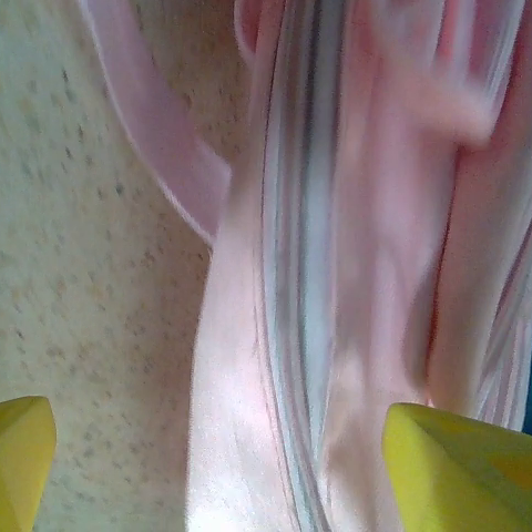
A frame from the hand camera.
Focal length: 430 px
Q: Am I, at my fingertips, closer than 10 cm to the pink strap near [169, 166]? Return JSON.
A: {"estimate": true}
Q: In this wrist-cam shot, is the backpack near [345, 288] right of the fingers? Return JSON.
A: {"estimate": true}
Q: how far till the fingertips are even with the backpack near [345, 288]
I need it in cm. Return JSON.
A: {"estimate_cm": 2.9}
